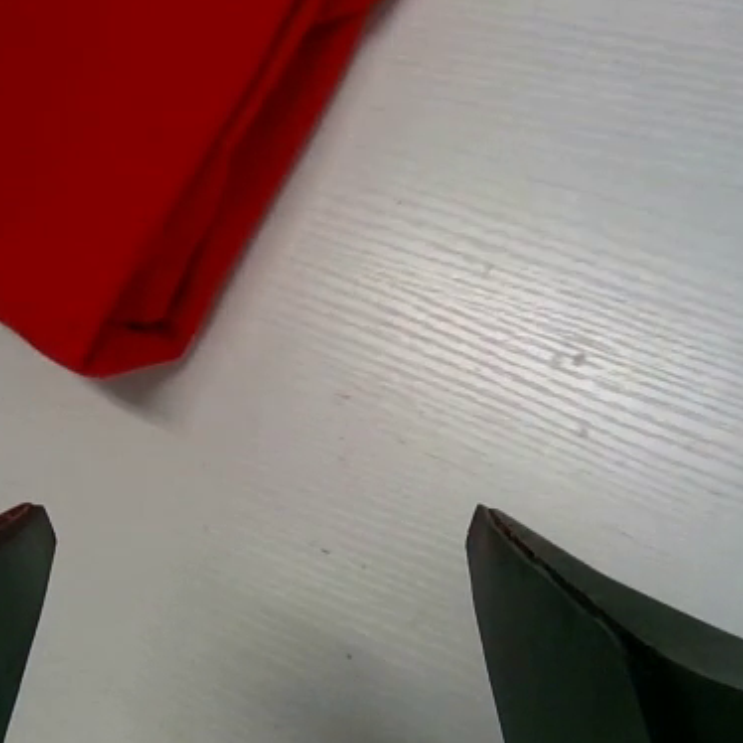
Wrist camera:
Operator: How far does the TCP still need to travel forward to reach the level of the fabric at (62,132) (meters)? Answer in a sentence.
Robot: The gripper's remaining advance to be level with the fabric at (62,132) is 0.162 meters.
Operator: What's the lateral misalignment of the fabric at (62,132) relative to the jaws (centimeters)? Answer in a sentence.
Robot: Compared with the fingertips, the fabric at (62,132) sits off to the side by 7.1 centimeters left.
